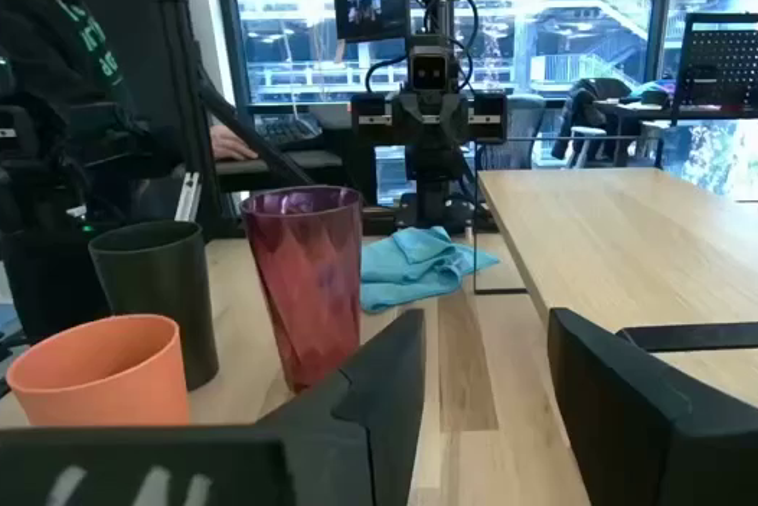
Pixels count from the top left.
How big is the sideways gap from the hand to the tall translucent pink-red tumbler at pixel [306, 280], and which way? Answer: 11.4 cm left.
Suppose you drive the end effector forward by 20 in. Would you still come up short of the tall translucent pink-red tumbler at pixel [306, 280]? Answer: No.
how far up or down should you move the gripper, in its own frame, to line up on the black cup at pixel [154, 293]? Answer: 9.8 cm down.
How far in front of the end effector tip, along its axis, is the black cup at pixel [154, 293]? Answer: 21.5 cm.
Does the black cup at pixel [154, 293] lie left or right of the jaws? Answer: Left.
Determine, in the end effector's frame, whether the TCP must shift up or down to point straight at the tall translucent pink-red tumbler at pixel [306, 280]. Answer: Down.
